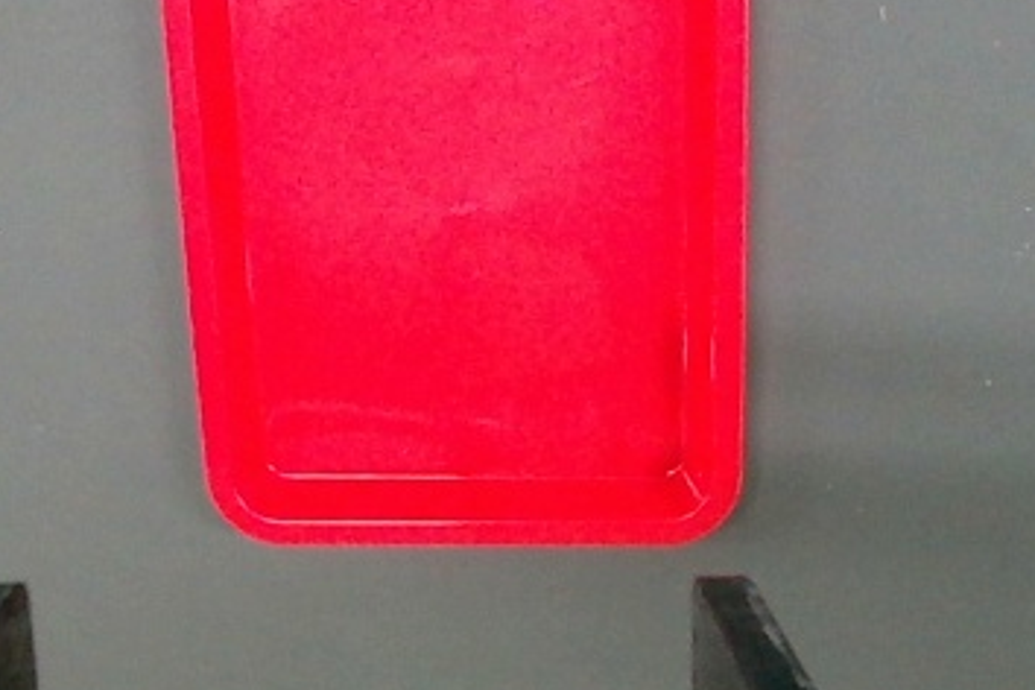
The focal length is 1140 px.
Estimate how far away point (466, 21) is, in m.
0.542
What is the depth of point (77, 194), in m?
0.579
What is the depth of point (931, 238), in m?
0.543
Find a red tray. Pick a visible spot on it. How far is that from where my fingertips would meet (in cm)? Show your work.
Where the fingertips would meet: pixel (367, 654), depth: about 16.4 cm
Red tray: pixel (460, 65), depth: about 54.6 cm
Forward = object depth - fingertip depth = 54.6 - 16.4 = 38.2 cm
Right of the fingertips: about 2.1 cm
Down from the fingertips: about -13.9 cm
Straight-line distance = sqrt(forward^2 + right^2 + down^2) = sqrt(38.2^2 + 2.1^2 + (-13.9)^2) = 40.7 cm
